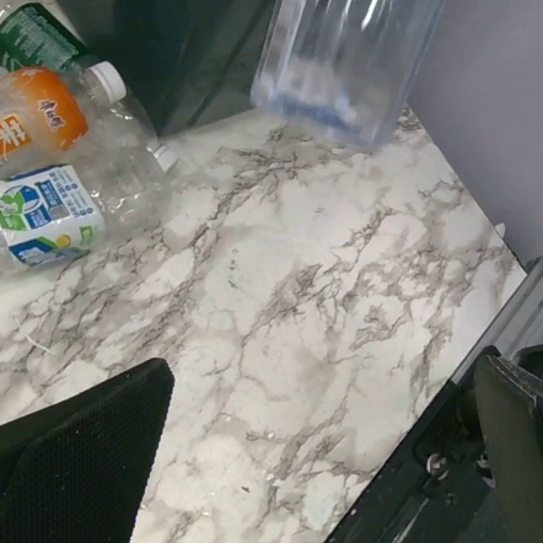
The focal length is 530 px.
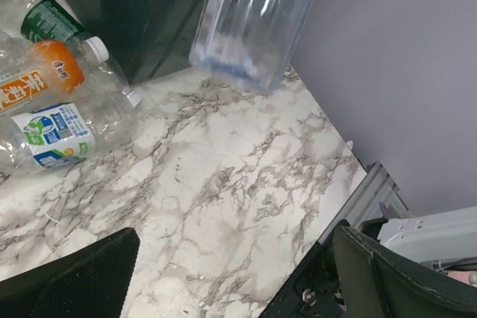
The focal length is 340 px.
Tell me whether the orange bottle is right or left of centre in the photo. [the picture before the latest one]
Left.
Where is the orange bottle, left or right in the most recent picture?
Left.
